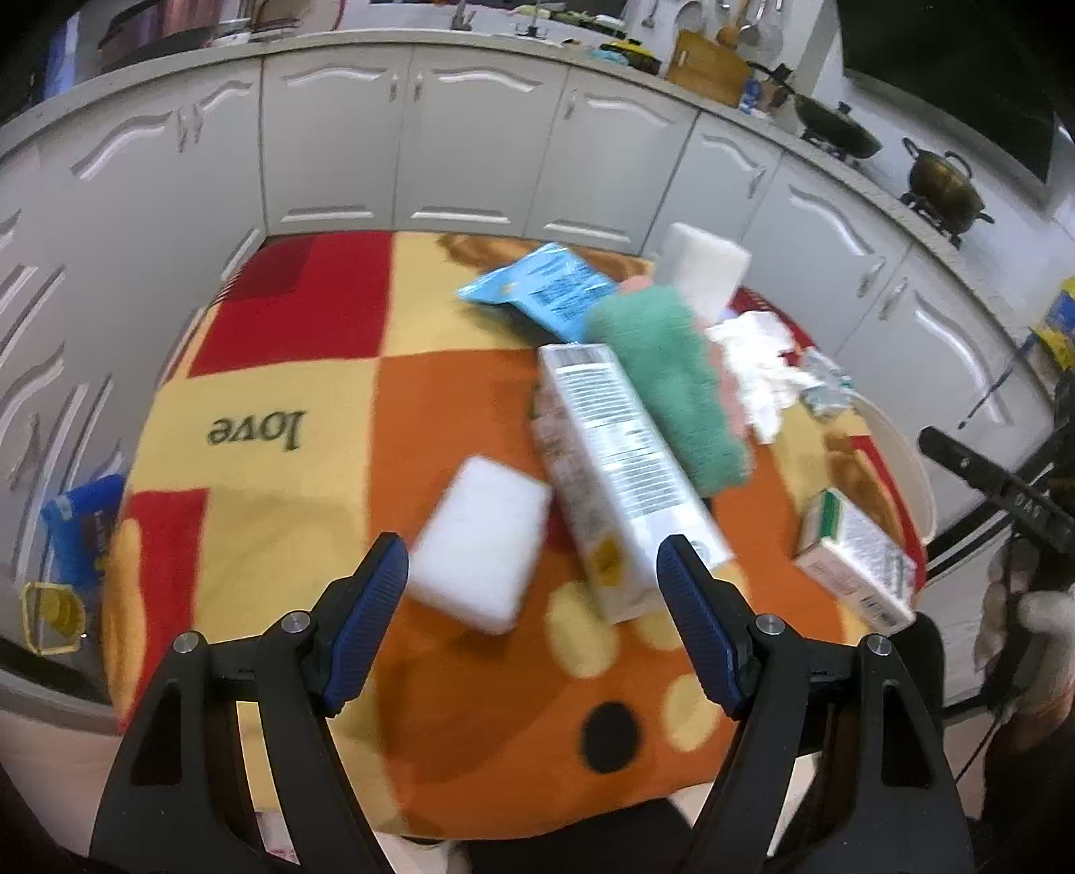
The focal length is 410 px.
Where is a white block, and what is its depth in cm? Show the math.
Pixel: (479, 544)
Edge pixels: (428, 521), (534, 565)
Apparent size = √((534 − 428)² + (565 − 521)²) = 115 px
True size ≈ 4.1 cm
Distance from the camera = focal length × true size / apparent size = 410 × 4.1 / 115 = 14.6 cm
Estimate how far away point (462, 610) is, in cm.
13.1
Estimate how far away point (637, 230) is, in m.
1.374
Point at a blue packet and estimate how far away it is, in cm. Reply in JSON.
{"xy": [550, 284], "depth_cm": 24.0}
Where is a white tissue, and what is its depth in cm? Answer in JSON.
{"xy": [752, 341], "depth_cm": 23.4}
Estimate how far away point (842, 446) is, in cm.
28.2
